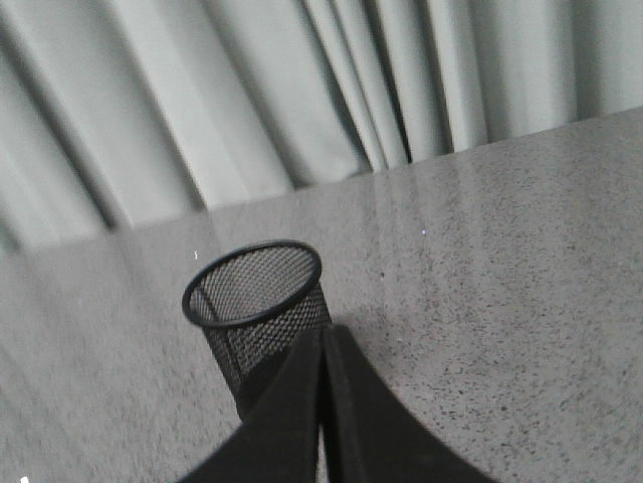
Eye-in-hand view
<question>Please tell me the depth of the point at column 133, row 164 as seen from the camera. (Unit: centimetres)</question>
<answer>about 66.9cm</answer>
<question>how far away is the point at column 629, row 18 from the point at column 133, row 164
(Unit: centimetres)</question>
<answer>about 65.5cm</answer>
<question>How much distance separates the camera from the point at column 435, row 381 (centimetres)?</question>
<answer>about 32.1cm</answer>
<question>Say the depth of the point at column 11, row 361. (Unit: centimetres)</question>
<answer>about 47.5cm</answer>
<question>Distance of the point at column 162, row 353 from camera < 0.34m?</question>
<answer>no</answer>
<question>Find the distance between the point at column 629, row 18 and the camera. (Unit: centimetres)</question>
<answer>about 60.2cm</answer>
